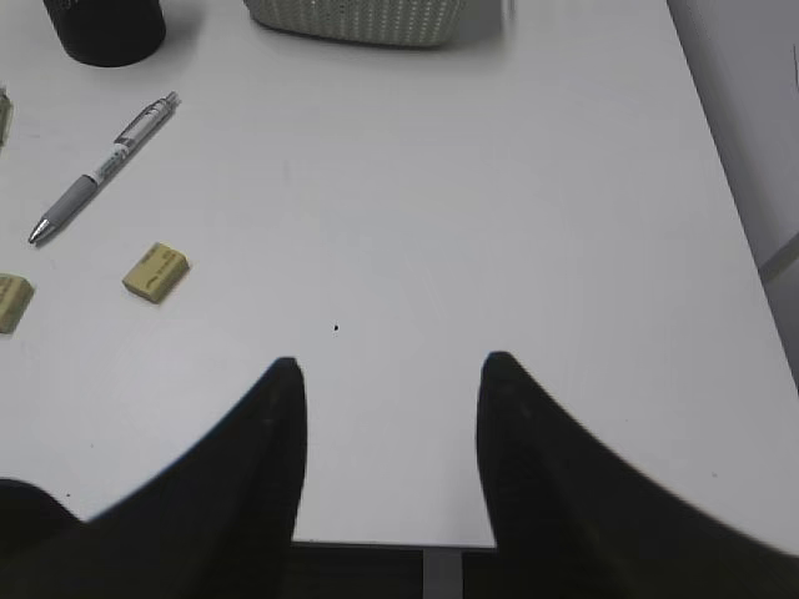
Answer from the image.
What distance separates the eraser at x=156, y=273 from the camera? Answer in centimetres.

approx. 35.1 centimetres

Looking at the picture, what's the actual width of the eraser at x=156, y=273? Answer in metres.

approx. 0.033 metres

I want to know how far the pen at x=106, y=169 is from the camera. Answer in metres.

approx. 0.390 metres

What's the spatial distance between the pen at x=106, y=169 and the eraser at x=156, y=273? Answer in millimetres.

approx. 90 millimetres

